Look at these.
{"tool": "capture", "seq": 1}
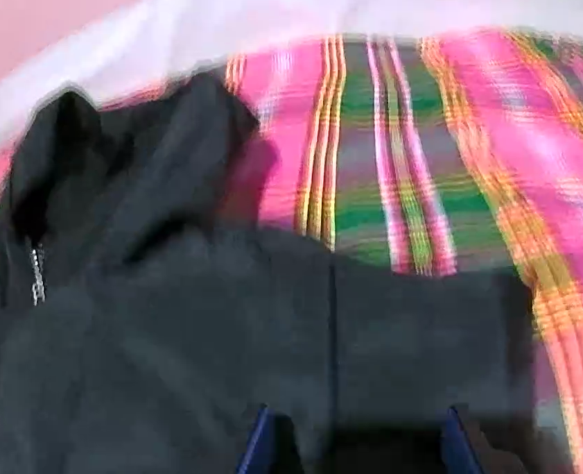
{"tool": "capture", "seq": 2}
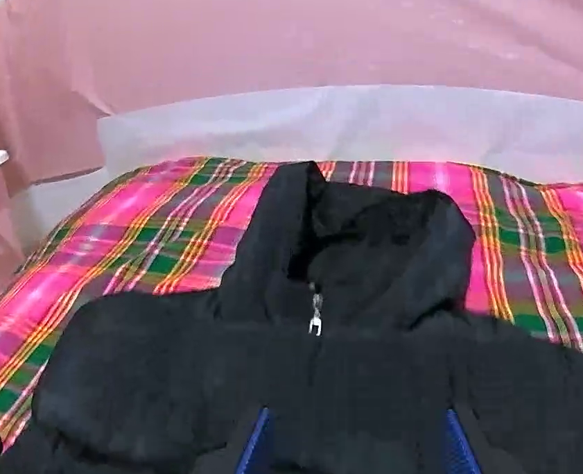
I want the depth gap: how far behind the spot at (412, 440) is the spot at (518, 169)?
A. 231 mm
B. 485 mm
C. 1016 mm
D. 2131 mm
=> B
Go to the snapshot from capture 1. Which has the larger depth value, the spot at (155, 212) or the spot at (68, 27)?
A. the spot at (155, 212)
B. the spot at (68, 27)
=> B
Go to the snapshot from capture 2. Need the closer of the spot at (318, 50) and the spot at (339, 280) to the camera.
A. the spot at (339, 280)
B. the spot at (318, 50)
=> A
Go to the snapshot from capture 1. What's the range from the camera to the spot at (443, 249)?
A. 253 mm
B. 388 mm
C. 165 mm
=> A
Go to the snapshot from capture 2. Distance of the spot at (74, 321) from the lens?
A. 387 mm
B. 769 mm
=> A
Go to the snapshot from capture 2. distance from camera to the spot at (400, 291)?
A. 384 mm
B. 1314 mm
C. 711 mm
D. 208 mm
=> A
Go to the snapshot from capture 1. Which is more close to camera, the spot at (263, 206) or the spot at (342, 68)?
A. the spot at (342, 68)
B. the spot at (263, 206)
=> B
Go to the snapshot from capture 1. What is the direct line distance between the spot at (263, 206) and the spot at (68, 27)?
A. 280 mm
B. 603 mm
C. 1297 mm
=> B
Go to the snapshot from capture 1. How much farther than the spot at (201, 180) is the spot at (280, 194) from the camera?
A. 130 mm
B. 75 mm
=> B
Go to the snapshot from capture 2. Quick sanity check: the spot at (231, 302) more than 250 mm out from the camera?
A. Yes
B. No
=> A
